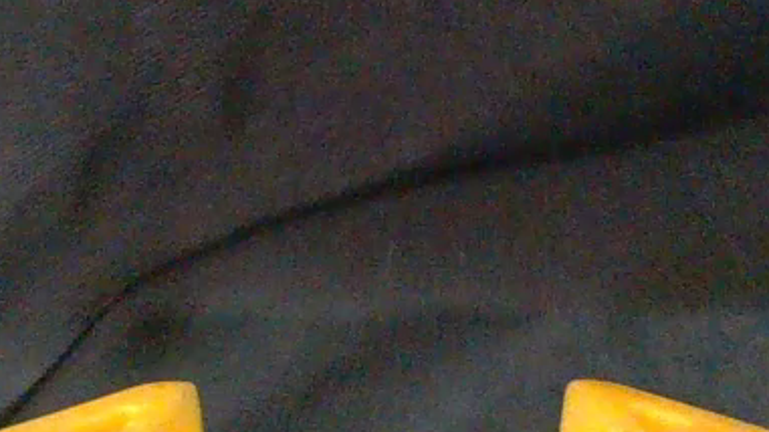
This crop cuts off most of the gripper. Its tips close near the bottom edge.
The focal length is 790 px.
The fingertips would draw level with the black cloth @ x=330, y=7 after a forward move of 0.03 meters.
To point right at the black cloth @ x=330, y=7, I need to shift 0.01 meters to the left and 0.04 meters up.
